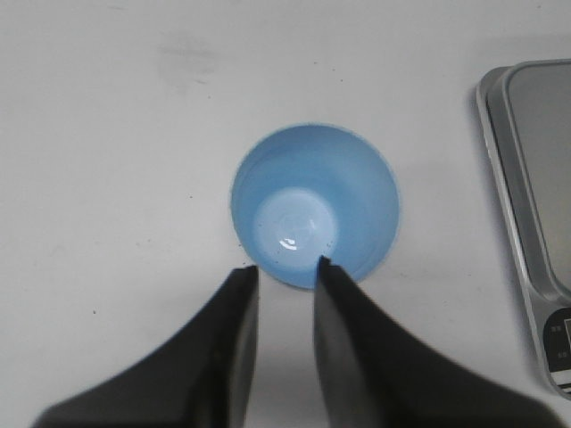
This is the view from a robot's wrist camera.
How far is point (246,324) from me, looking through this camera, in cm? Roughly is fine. Point (246,324) sits about 9 centimeters away.
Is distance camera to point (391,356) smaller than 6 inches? Yes.
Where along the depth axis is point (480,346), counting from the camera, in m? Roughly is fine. 0.26 meters or so.
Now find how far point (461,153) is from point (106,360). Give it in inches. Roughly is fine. The distance is about 10 inches.
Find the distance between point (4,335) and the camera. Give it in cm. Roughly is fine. Point (4,335) sits about 24 centimeters away.
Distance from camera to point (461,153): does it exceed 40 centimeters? No.
